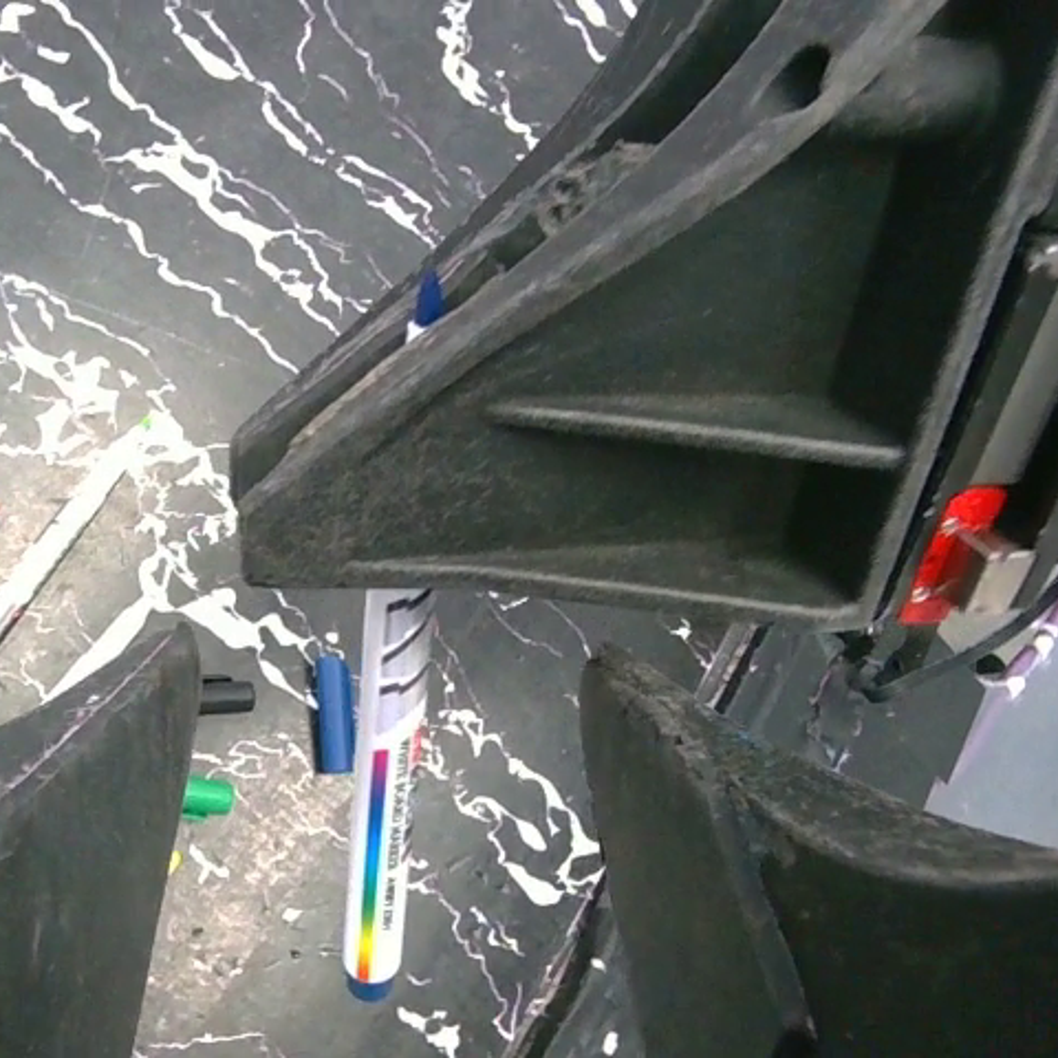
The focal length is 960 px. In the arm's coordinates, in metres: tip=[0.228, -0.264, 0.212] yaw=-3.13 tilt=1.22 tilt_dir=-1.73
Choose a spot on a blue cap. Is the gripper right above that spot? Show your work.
Blue cap: pixel (331, 710)
Where the gripper would land: (382, 658)
Gap right in the image ≈ 0.063 m (measured in the arm's xy plane; from this camera angle, the point appears left of the landing spot)
Gap up in the image ≈ 0.017 m (measured in the arm's xy plane; from this camera angle, the point appears below the landing spot)
Image right, in the arm's axes = (cos(yaw), sin(yaw)) = (cos(-3.13), sin(-3.13)) = (-1.000, -0.012)
Image up, in the arm's axes = (-sin(yaw), cos(yaw)) = (0.012, -1.000)
Move = gap right * image right + gap up * image up = 0.063 * (-1.000, -0.012) + 0.017 * (0.012, -1.000) = (-0.063, -0.018) m
Goal = tip + move = (0.228, -0.264) + (-0.063, -0.018) = (0.165, -0.282) m
Distance to move = sqrt((-0.063)^2 + (-0.018)^2) = 0.066 m
Lined up (within 0.02 m)? 0.066 >= 0.02, so no
